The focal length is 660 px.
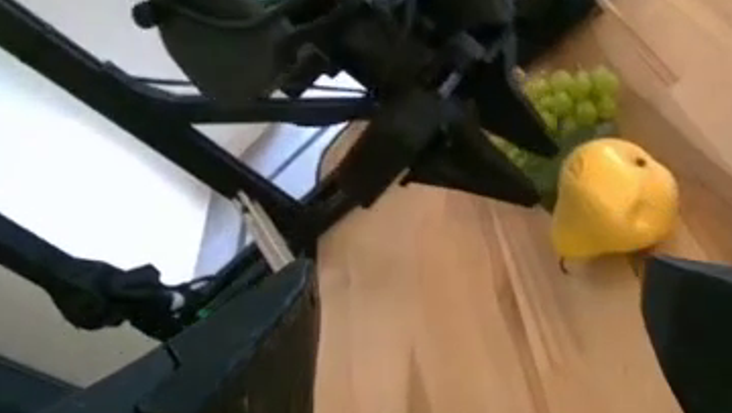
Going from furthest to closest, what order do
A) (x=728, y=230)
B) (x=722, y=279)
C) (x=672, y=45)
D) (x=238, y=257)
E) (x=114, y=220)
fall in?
(x=114, y=220) > (x=238, y=257) > (x=672, y=45) > (x=728, y=230) > (x=722, y=279)

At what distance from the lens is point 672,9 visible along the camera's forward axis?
0.534 meters

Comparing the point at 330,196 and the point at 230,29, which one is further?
the point at 330,196

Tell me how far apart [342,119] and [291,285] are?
2.001 ft

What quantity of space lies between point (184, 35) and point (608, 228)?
27.6 cm

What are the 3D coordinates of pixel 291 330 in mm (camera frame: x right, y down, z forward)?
(-10, 16, 90)

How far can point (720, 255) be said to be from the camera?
1.247ft

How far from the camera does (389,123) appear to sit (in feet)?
1.134

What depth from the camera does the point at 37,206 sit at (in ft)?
9.908

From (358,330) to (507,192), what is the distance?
0.934 ft

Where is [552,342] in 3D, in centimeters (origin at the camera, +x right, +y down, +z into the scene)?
(12.7, 9.2, 44.3)

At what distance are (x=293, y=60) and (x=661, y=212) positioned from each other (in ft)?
0.814

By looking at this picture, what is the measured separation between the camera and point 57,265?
0.773 metres

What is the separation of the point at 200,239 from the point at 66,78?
2875mm

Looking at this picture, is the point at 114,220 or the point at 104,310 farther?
the point at 114,220

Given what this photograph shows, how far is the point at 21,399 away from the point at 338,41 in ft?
8.653

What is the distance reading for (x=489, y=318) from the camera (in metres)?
0.503

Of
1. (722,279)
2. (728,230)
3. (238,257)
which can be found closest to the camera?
(722,279)

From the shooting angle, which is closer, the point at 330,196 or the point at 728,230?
the point at 728,230

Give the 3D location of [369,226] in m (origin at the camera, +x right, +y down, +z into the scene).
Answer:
(0.005, 0.021, 0.717)

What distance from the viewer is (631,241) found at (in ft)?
1.349

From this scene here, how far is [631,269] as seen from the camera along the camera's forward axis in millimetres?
424

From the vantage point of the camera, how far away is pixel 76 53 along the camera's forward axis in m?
0.650
